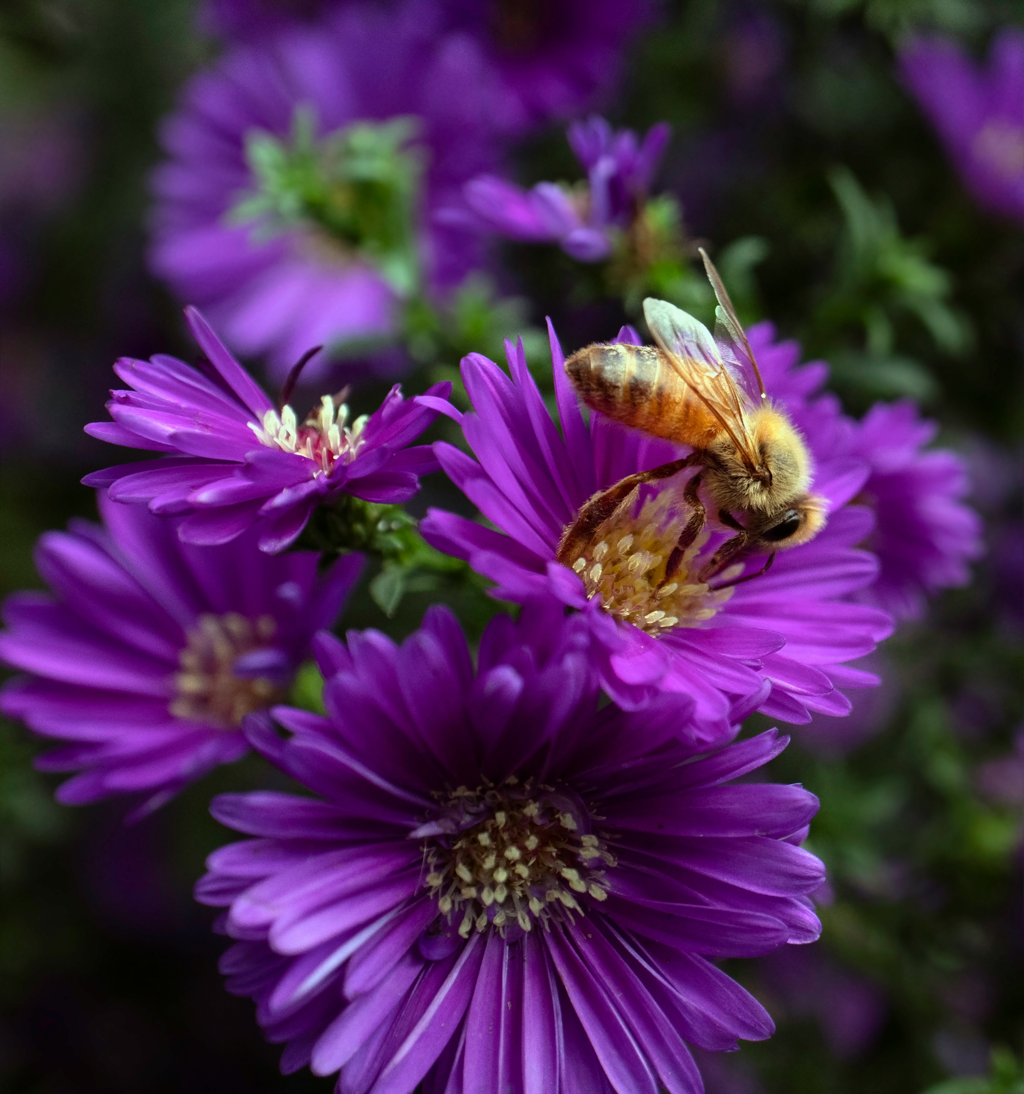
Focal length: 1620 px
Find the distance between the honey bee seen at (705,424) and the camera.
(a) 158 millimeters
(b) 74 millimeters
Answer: (b)
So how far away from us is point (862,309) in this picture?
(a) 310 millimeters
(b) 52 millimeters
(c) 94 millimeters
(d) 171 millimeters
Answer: (c)
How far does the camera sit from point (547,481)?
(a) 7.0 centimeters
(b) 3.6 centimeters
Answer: (a)
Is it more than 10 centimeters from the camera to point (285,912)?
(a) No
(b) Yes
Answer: (a)
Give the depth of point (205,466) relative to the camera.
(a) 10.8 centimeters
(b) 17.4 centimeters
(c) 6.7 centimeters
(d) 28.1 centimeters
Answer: (c)
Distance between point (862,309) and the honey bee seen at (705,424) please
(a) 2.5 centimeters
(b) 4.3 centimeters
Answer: (a)
